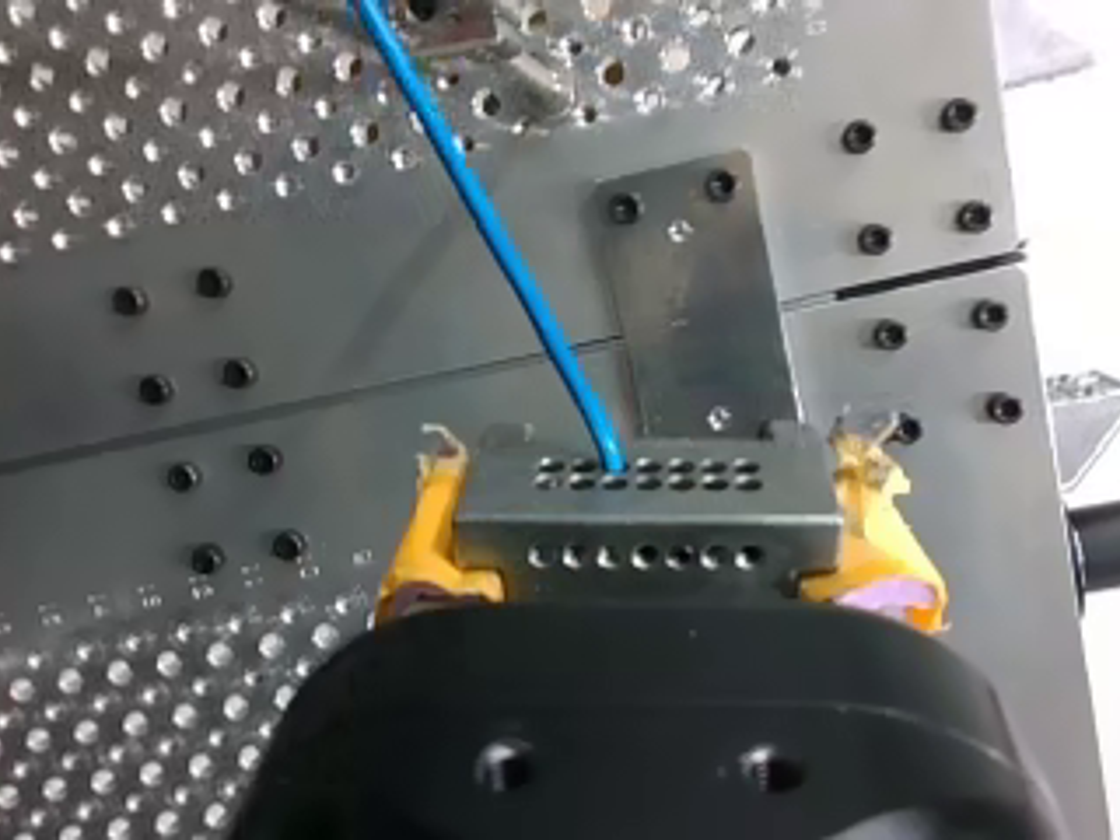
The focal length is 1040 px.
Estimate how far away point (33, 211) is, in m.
0.355
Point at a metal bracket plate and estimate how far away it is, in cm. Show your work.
Location: (694, 299)
Edge pixels: (615, 319), (776, 288)
Span in pixels = √((776 − 615)² + (319 − 288)²) = 164 px
Actual span ≈ 5.2 cm
Depth = focal length × actual span / span in pixels = 1040 × 5.2 / 164 = 33.0 cm
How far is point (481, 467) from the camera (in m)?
0.126
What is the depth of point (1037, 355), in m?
0.326
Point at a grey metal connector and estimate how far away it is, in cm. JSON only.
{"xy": [645, 526], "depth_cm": 11.6}
